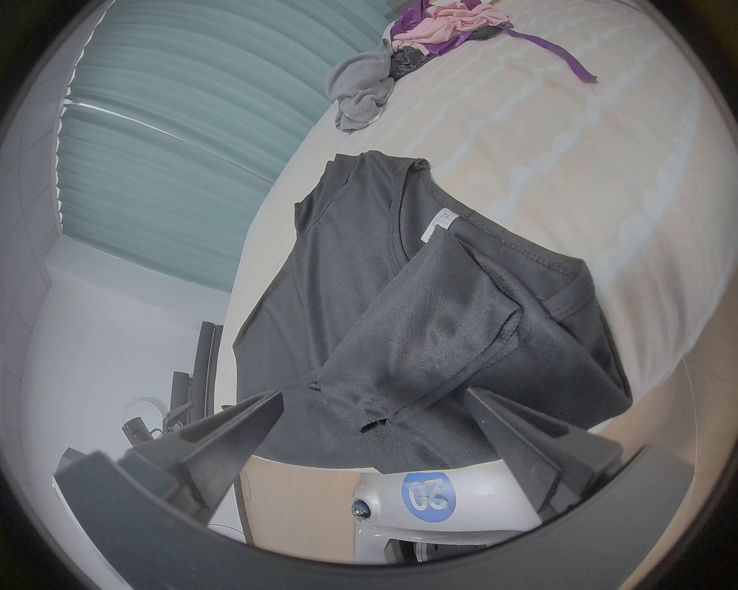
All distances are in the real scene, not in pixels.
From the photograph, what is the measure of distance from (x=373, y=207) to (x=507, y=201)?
0.136 metres

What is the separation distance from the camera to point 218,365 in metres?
0.743

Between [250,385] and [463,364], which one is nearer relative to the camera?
[463,364]

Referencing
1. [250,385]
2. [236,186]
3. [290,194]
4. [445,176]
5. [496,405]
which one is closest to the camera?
[496,405]

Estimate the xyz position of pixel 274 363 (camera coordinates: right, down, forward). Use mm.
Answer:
(-148, 108, 285)

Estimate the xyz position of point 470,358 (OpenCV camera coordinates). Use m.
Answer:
(0.056, 0.034, 0.099)

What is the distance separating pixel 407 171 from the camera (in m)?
0.175

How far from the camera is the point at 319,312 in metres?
0.225

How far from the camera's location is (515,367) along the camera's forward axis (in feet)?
0.267

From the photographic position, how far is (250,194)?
143.8cm

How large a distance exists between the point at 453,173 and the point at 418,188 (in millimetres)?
35

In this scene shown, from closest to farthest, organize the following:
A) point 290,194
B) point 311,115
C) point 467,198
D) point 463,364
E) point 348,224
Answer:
point 463,364
point 467,198
point 348,224
point 290,194
point 311,115

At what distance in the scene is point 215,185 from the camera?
126.5cm

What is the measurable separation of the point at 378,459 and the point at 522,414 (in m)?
0.105

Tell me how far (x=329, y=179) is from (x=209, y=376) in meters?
2.398

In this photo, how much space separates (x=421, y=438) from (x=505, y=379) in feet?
0.201

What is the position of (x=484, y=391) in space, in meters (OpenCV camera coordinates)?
(0.055, 0.046, 0.081)

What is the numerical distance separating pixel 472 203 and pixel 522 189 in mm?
37

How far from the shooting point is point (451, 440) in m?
0.091

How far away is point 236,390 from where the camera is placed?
1.395 feet

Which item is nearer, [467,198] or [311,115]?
[467,198]

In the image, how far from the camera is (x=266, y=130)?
3.531 feet
